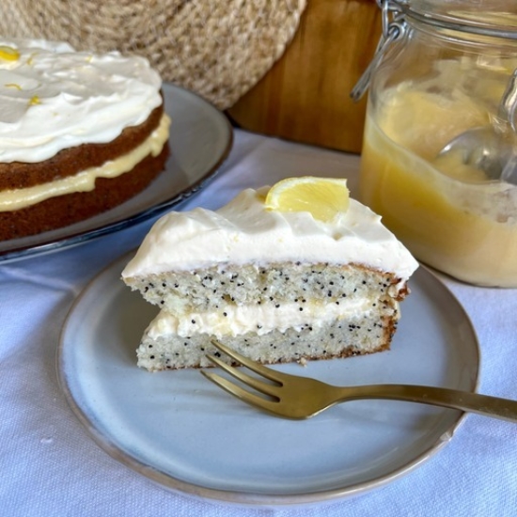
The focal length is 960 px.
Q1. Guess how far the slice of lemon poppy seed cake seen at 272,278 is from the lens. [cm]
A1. It's 38.4 cm away.

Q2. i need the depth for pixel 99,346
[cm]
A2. Estimated at 38.4 cm.

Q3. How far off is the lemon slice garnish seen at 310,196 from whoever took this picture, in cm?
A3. 39.0 cm or so.

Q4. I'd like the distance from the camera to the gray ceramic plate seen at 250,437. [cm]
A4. The camera is 35.0 cm from the gray ceramic plate seen at 250,437.

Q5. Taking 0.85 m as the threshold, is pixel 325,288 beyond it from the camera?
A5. no

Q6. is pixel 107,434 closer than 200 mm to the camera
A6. no

